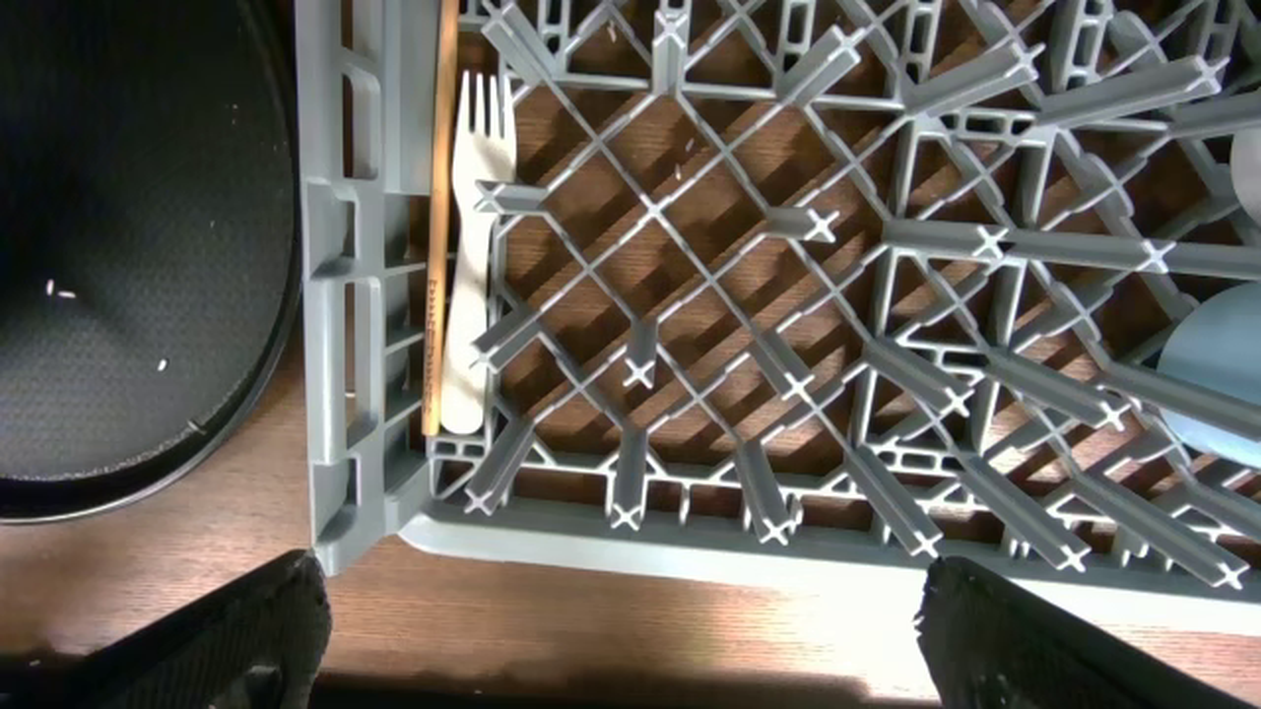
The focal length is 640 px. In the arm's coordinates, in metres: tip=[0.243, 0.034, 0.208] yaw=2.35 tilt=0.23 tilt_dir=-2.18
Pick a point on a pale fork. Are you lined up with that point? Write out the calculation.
Pale fork: pixel (469, 237)
Going straight down, the gripper lands at: (645, 346)
Gap right in the picture ≈ -0.077 m
Gap up in the picture ≈ 0.047 m
Picture right, in the arm's axes = (cos(yaw), sin(yaw)) = (cos(2.35), sin(2.35)) = (-0.703, 0.711)
Picture up, in the arm's axes = (-sin(yaw), cos(yaw)) = (-0.711, -0.703)
Move = gap right × picture right + gap up × picture up = -0.077 × (-0.703, 0.711) + 0.047 × (-0.711, -0.703) = (0.021, -0.088) m
Goal = tip + move = (0.243, 0.034) + (0.021, -0.088) = (0.264, -0.054) m
Distance to move = √(0.021² + (-0.088)²) = 0.090 m
Lined up (within 0.02 m)? 0.090 ≥ 0.02, so no
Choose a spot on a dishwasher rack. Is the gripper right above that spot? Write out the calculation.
Dishwasher rack: pixel (377, 278)
Going straight down, the gripper lands at: (645, 346)
Gap right in the picture ≈ -0.096 m
Gap up in the picture ≈ 0.033 m
Picture right, in the arm's axes = (cos(yaw), sin(yaw)) = (cos(2.35), sin(2.35)) = (-0.703, 0.711)
Picture up, in the arm's axes = (-sin(yaw), cos(yaw)) = (-0.711, -0.703)
Move = gap right × picture right + gap up × picture up = -0.096 × (-0.703, 0.711) + 0.033 × (-0.711, -0.703) = (0.044, -0.091) m
Goal = tip + move = (0.243, 0.034) + (0.044, -0.091) = (0.287, -0.057) m
Distance to move = √(0.044² + (-0.091)²) = 0.101 m
Lined up (within 0.02 m)? 0.101 ≥ 0.02, so no
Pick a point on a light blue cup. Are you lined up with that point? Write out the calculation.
Light blue cup: pixel (1212, 365)
Going straight down, the gripper lands at: (645, 346)
Gap right in the picture ≈ 0.227 m
Gap up in the picture ≈ -0.001 m
Picture right, in the arm's axes = (cos(yaw), sin(yaw)) = (cos(2.35), sin(2.35)) = (-0.703, 0.711)
Picture up, in the arm's axes = (-sin(yaw), cos(yaw)) = (-0.711, -0.703)
Move = gap right × picture right + gap up × picture up = 0.227 × (-0.703, 0.711) + (-0.001) × (-0.711, -0.703) = (-0.159, 0.162) m
Goal = tip + move = (0.243, 0.034) + (-0.159, 0.162) = (0.084, 0.196) m
Distance to move = √((-0.159)² + 0.162²) = 0.227 m
Lined up (within 0.02 m)? 0.227 ≥ 0.02, so no
